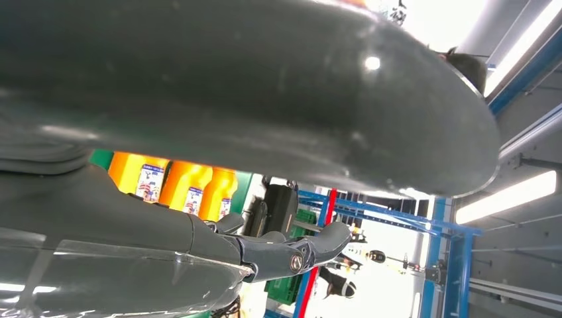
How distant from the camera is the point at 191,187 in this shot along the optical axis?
503mm

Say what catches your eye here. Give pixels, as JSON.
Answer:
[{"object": "bottles", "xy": [179, 189]}]

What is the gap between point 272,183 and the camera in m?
1.05
